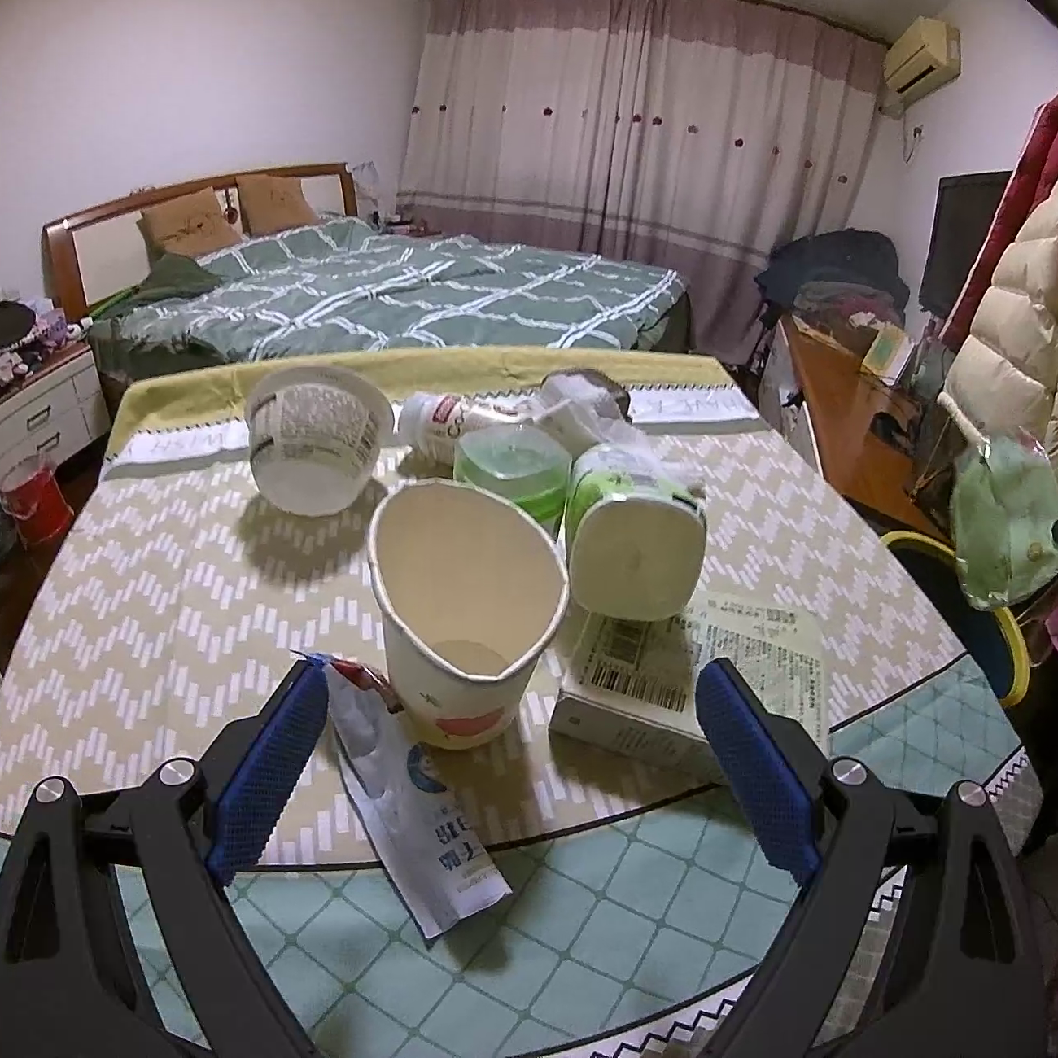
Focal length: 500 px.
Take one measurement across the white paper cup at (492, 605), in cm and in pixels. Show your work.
Real span ~ 5.5 cm
Edges: (383, 625), (567, 592)
Span in the image = sqrt((567 - 383)**2 + (625 - 592)**2) = 187 px
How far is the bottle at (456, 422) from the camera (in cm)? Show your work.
Real span ~ 4.7 cm
Edges: (442, 464), (466, 397)
Span in the image = sqrt((466 - 442)**2 + (464 - 397)**2) = 71 px
Distance = focal length * real span / span in the image = 500 * 4.7 / 71 = 33.1 cm
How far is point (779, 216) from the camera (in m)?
2.156
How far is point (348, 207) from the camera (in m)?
2.574
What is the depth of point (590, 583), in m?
0.184
